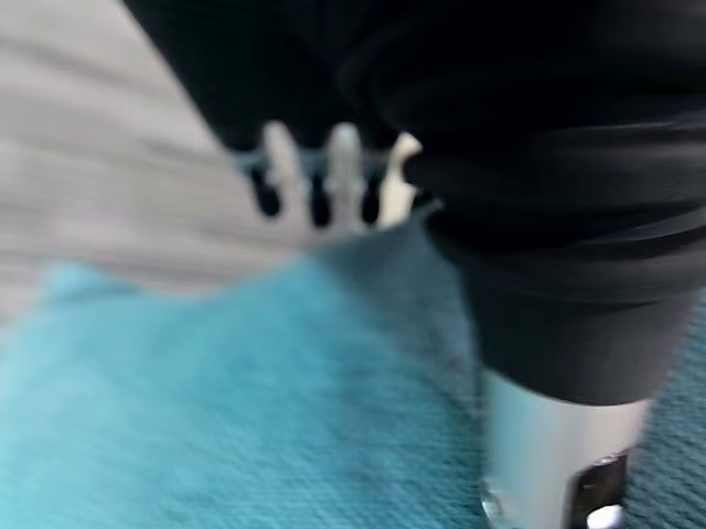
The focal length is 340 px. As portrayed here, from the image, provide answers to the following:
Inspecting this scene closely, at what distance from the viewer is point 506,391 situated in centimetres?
8.8

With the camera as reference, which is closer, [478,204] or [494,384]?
[478,204]

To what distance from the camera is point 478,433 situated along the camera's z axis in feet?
0.338

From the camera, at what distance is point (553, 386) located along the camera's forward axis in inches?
3.14

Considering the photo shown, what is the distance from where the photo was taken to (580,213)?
0.192ft

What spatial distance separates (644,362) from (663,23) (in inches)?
2.48

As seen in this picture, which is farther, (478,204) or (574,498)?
(574,498)

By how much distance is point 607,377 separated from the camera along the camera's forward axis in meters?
0.075

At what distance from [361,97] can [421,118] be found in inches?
0.89

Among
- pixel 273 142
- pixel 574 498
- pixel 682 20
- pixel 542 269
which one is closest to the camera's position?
pixel 682 20

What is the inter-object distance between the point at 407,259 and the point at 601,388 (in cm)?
7.6

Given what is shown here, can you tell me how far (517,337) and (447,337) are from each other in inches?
1.57

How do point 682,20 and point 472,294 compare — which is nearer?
point 682,20

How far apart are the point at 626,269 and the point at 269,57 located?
3.83 inches

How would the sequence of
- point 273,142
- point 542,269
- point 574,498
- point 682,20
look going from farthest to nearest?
point 273,142 > point 574,498 > point 542,269 > point 682,20

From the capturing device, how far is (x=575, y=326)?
7.0cm

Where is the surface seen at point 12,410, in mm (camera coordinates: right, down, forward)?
(-155, 56, 152)

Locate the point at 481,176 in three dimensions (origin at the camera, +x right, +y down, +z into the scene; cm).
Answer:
(2.1, -1.8, 5.9)

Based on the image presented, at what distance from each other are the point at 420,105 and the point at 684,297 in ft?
0.218

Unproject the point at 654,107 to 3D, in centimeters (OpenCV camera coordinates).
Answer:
(4.2, -2.5, 4.9)

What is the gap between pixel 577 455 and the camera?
84mm

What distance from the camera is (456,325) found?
118mm

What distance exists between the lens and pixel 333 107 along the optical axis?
115mm
